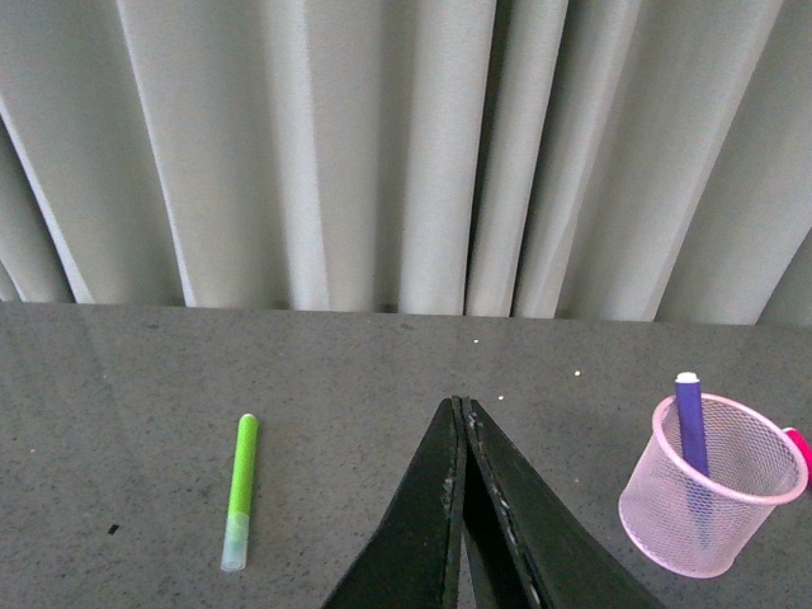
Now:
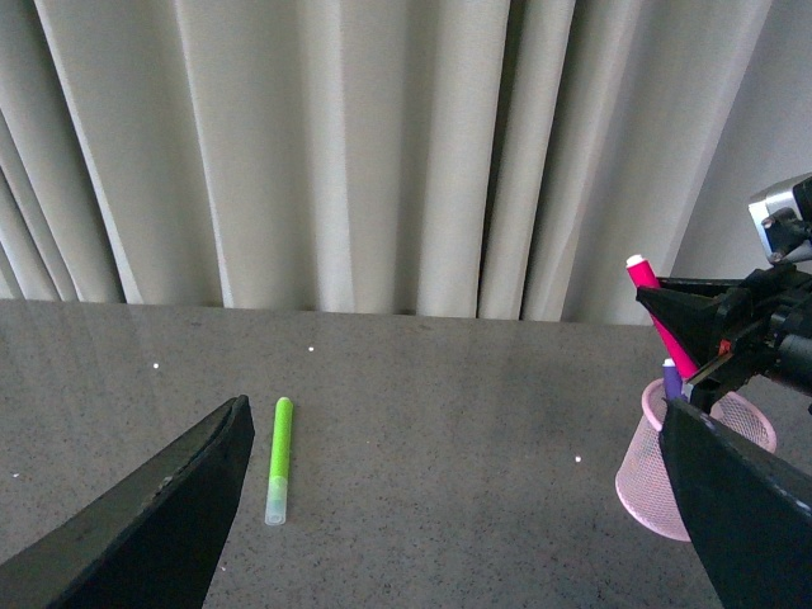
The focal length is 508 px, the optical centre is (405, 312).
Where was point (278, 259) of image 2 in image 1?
[244, 253]
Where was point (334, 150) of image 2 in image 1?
[302, 131]
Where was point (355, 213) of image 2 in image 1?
[328, 203]
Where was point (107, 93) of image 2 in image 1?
[32, 63]
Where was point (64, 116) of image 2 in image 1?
out of view
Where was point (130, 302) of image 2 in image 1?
[79, 302]
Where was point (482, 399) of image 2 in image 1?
hidden
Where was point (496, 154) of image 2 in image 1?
[485, 135]
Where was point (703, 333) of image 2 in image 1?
moved
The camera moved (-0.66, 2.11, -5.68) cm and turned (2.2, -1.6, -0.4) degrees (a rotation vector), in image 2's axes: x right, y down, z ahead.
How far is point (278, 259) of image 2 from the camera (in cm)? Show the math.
In image 1: (244, 253)
Lens distortion: small
Without the rotation = (244, 253) rotated by (-2.2, 1.6, 0.4) degrees = (260, 272)
Disparity in x = 260 - 278 = -18 px
Pixels from centre = 260 - 405 = -145 px
Depth = (focal length · move right - pixels from centre · move ahead) / disparity = (508 · (-0.66) - (-145) · (-5.68)) / (-18) = (-335.28 - 823.6) / (-18) = -1158.88 / (-18) = 64.4 cm
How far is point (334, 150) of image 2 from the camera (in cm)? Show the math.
In image 1: (302, 131)
Lens distortion: small
Without the rotation = (302, 131) rotated by (-2.2, 1.6, 0.4) degrees = (319, 153)
Disparity in x = 319 - 334 = -15 px
Pixels from centre = 319 - 405 = -86 px
Depth = (focal length · move right - pixels from centre · move ahead) / disparity = (508 · (-0.66) - (-86) · (-5.68)) / (-15) = (-335.28 - 488.48) / (-15) = -823.76 / (-15) = 54.9 cm
